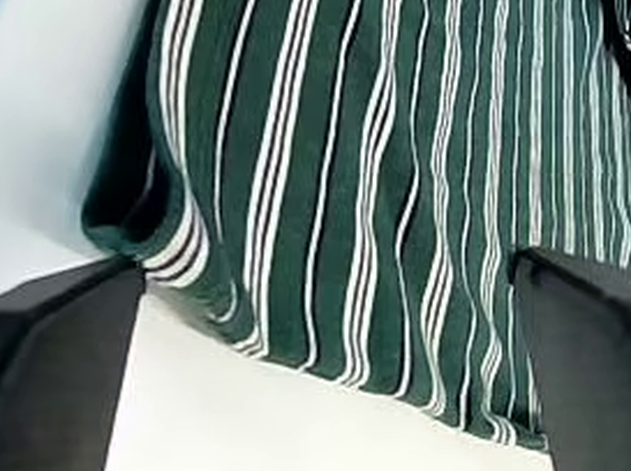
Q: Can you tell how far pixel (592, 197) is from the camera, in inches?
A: 14.1 in
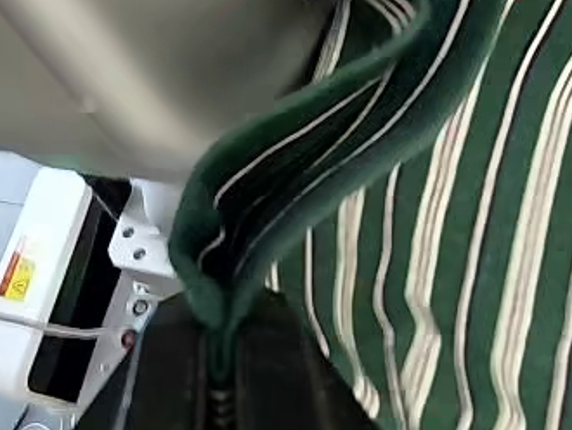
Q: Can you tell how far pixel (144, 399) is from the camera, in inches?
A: 2.5 in
